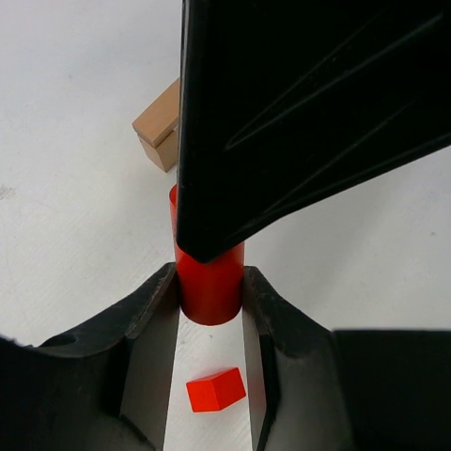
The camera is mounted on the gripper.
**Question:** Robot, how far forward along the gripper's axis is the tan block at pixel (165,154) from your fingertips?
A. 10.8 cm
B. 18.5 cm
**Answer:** B

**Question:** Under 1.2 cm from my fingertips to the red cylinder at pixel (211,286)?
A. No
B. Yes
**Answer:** A

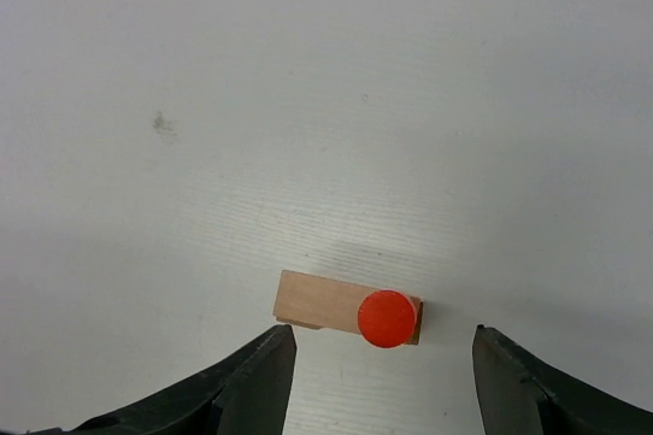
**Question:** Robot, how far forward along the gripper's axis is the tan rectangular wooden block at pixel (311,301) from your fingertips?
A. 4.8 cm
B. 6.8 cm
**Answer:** B

